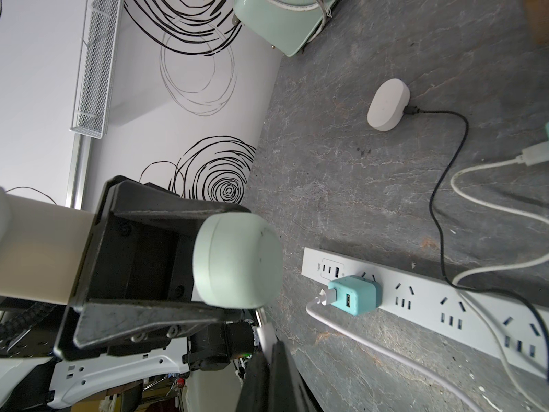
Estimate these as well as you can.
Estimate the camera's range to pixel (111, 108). About 593 mm.
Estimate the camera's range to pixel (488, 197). About 244 mm.
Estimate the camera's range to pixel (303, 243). About 425 mm.
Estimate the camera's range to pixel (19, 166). About 537 mm.
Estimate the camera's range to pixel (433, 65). About 320 mm.
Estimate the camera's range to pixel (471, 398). About 213 mm.
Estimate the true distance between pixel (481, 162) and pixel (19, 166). About 878 mm.
